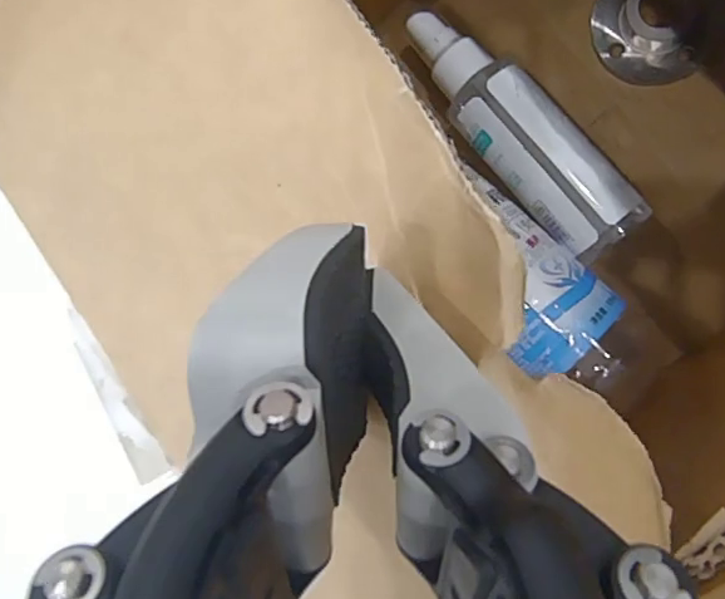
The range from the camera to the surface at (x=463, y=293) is 0.136 meters.
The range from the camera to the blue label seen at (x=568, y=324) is 0.227 meters.
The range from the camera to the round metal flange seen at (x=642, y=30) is 0.262 meters.
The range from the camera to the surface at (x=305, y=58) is 0.146 meters.
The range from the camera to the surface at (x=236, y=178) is 0.156 meters.
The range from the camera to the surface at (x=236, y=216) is 0.157 meters.
